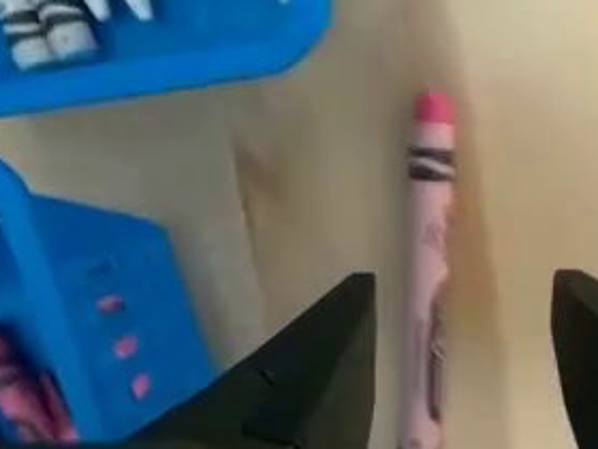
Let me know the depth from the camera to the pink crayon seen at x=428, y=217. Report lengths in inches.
5.3 inches

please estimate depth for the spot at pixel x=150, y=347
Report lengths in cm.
12.5 centimetres

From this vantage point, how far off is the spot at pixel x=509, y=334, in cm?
13.4 centimetres

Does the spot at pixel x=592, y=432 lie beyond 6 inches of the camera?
no

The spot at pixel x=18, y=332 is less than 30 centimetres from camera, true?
yes

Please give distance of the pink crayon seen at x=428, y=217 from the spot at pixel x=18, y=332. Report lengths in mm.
93 millimetres

